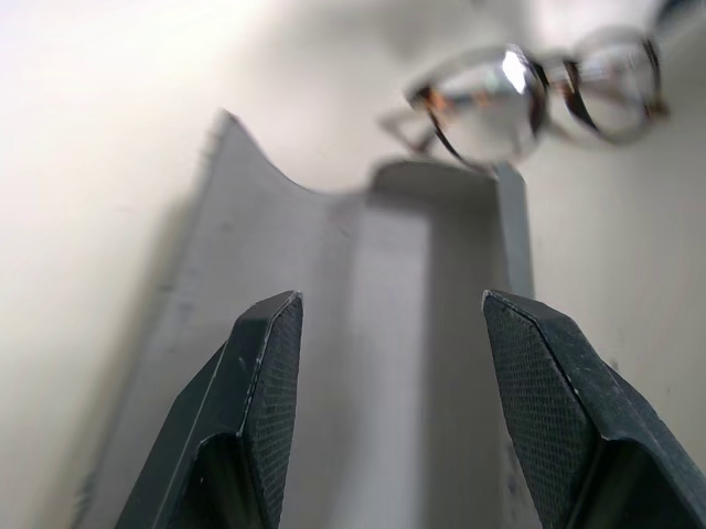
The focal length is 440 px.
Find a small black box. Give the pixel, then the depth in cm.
Not in the image
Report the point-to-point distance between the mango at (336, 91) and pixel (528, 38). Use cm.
Can't see any mango
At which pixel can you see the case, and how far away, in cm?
(364, 252), 16.4 centimeters
